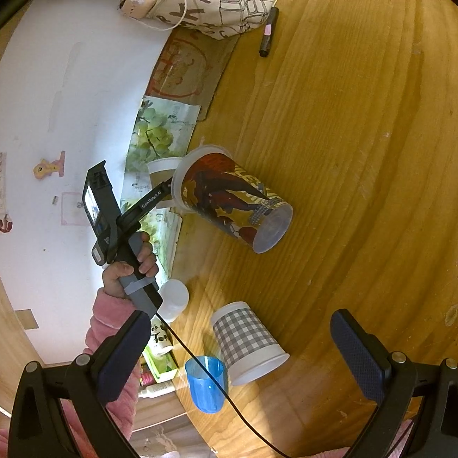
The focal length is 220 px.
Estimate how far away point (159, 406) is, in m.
0.527
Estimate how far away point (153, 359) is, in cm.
49.3
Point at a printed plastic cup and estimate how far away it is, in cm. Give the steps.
Pixel: (209, 185)
Edges: (216, 225), (247, 172)
Size in pixels = √((247 − 216)² + (225 − 172)²) = 61 px
Physical size ≈ 6.0 cm
Distance from the camera = focal length × physical size / size in pixels = 220 × 6.0 / 61 = 21.6 cm
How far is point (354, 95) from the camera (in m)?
0.143
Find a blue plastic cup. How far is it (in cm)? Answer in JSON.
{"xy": [207, 396], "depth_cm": 30.1}
